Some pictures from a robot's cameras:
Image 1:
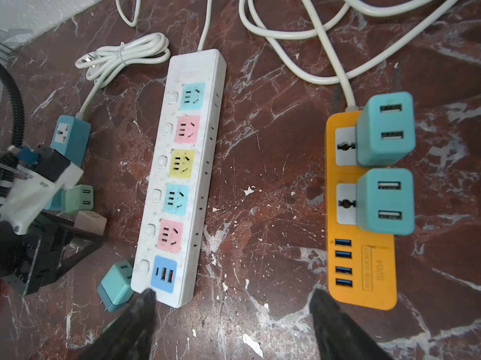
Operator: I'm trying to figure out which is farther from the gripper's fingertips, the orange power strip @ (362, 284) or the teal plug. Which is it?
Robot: orange power strip
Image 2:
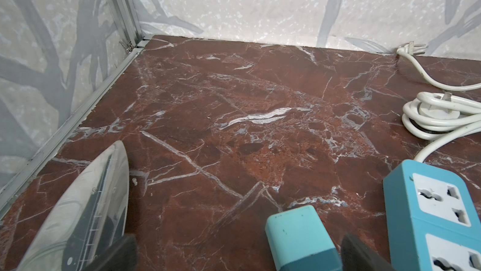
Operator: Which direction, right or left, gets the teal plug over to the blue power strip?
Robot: right
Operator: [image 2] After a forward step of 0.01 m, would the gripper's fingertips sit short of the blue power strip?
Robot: yes
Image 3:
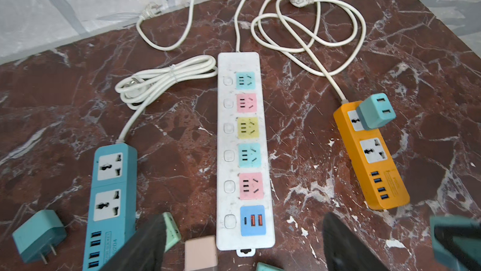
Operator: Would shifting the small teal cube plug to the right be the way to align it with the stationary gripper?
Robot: yes
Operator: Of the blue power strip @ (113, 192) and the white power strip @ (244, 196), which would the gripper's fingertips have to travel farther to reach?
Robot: blue power strip
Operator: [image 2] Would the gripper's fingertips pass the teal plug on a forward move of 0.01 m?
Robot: no
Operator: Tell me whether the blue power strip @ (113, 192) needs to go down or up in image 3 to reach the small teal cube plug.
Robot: down
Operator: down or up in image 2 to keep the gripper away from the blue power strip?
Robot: up
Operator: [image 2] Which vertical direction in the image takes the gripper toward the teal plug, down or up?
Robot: down
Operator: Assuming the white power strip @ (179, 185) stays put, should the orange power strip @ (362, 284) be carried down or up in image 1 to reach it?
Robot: up
